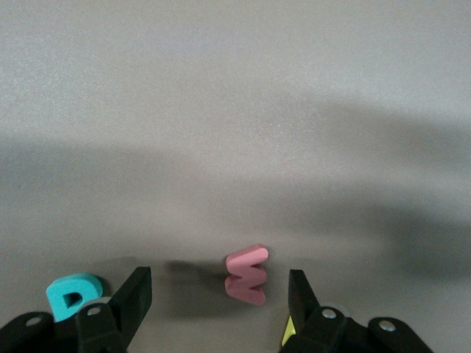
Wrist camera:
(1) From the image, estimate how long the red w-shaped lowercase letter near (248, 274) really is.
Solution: 3.2cm
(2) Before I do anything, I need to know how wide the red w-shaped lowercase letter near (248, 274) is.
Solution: 2.2cm
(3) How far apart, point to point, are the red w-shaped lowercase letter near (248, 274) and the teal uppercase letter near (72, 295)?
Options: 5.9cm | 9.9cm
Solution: 9.9cm
